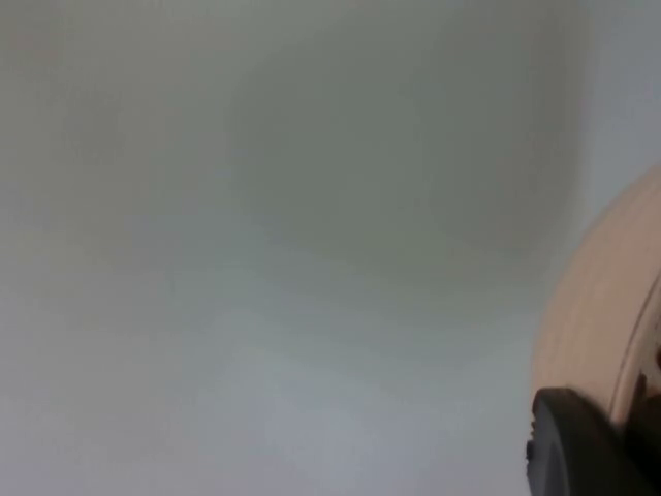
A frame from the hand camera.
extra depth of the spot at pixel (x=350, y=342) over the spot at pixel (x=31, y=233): 39 millimeters.
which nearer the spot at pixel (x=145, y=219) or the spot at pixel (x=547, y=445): The spot at pixel (x=547, y=445).
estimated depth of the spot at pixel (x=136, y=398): 230 millimeters.
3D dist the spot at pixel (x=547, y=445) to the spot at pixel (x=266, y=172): 157 millimeters.
